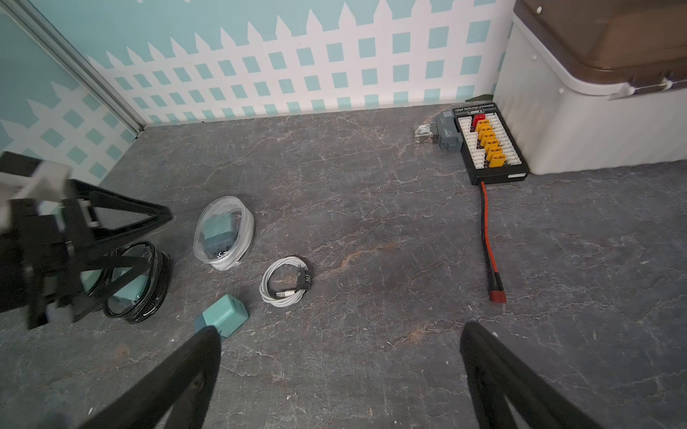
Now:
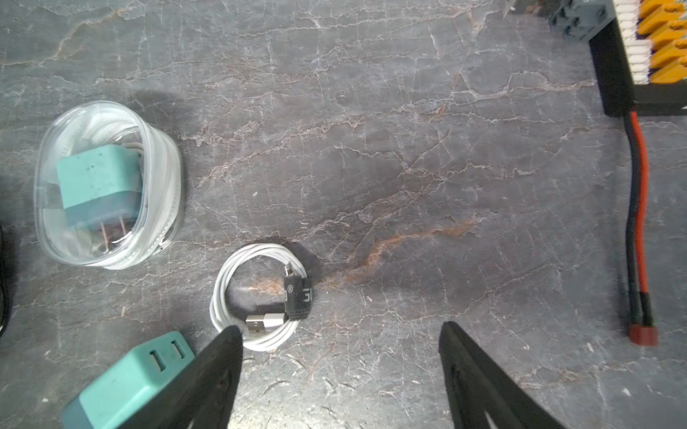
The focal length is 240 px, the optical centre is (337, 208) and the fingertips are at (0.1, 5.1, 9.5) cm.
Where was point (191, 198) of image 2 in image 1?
[256, 239]
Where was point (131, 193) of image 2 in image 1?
[233, 233]
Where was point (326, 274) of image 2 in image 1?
[319, 272]
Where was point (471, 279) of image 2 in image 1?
[397, 272]
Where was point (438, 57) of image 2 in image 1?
[381, 166]
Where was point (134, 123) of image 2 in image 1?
[238, 205]
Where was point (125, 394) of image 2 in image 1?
[222, 312]
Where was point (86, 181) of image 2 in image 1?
[215, 228]
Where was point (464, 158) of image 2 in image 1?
[394, 211]
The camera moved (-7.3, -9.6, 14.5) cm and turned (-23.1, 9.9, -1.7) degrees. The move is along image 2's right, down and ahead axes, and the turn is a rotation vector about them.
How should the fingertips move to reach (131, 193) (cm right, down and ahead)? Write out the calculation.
Match in image 1: (233, 233)
Lens distortion: small
With the camera's turn undone = (233, 233) rotated by (23.1, -9.9, 1.7) degrees = (173, 127)
Disparity in y = 127 - 193 = -66 px
Pixels from centre = 127 - 208 = -81 px
Depth = (focal length * move down - pixels from centre * move ahead) / disparity = (240 * (-9.6) - (-81) * 14.5) / (-66) = (-2304 - (-1174.5)) / (-66) = -1129.5 / (-66) = 17.1 cm
Right of the camera = (x - centre x) * depth / focal length = (131 - 337) * 17.1 / 240 = -14.7 cm
Down from the camera = (y - centre y) * depth / focal length = (193 - 208) * 17.1 / 240 = -1.1 cm
Offset = (right, down, depth) - fingertips = (-14.7, -1.1, 17.1) - (0.1, 5.1, 9.5) = (-14.8, -6.2, 7.6) cm
If I closed now, would that point be between the fingertips? no
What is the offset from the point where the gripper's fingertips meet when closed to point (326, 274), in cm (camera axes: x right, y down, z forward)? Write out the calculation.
Match in image 1: (319, 272)
Lens distortion: small
With the camera's turn undone = (319, 272) rotated by (23.1, -9.9, 1.7) degrees = (276, 173)
Disparity in y = 173 - 274 = -101 px
Pixels from centre = 173 - 208 = -35 px
Depth = (focal length * move down - pixels from centre * move ahead) / disparity = (240 * (-9.6) - (-35) * 14.5) / (-101) = (-2304 - (-507.5)) / (-101) = -1796.5 / (-101) = 17.8 cm
Right of the camera: about -0.8 cm
Down from the camera: about 4.6 cm
Offset = (right, down, depth) - fingertips = (-0.8, 4.6, 17.8) - (0.1, 5.1, 9.5) = (-0.9, -0.5, 8.3) cm
If I closed now, would that point be between the fingertips? no
